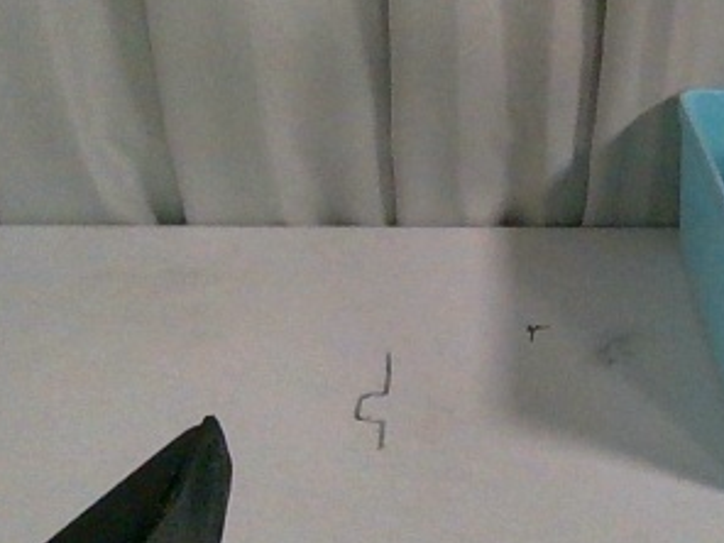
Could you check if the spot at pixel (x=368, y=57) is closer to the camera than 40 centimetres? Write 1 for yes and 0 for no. 0
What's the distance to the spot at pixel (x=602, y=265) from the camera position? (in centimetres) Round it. ~59 centimetres
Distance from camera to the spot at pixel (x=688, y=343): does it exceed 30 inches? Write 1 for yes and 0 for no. 0
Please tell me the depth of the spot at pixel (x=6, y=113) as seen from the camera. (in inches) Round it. ~24 inches
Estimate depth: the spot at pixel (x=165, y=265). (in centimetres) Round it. ~63 centimetres
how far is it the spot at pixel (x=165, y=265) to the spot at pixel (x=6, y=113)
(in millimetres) ~127 millimetres
